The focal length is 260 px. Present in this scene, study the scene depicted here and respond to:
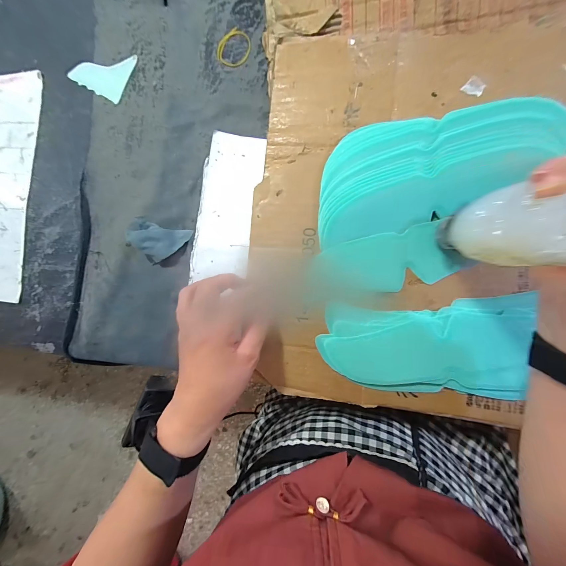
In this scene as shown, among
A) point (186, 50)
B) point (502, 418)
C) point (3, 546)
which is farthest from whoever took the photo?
point (3, 546)

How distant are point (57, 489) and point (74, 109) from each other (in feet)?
4.88

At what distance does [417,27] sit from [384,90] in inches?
3.17

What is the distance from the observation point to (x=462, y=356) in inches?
10.62

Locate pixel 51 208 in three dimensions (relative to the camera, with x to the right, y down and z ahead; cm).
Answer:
(-32.0, -10.3, 36.2)

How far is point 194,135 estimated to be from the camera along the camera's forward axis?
0.34 m

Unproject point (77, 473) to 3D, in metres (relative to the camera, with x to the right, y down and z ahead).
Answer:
(-0.839, 0.778, 1.069)

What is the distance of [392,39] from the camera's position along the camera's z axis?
11.75 inches

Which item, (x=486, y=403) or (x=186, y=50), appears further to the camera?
(x=186, y=50)

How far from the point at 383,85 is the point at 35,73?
48.4 cm

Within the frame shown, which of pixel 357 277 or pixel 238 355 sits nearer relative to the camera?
pixel 238 355

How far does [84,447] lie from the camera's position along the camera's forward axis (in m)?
1.09

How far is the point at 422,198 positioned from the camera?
27.3 cm

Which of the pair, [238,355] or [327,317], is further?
[327,317]

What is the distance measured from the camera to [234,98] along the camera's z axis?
33.4cm

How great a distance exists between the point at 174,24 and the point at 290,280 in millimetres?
379

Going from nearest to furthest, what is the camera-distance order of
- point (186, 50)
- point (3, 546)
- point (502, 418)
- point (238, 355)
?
point (238, 355) → point (502, 418) → point (186, 50) → point (3, 546)

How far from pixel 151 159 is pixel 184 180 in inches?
2.15

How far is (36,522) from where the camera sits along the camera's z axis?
1129 mm

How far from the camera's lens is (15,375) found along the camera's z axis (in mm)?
1211

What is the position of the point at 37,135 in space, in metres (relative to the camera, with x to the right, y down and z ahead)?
(-0.350, -0.210, 0.373)

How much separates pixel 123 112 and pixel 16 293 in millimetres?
290

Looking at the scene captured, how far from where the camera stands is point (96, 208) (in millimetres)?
351
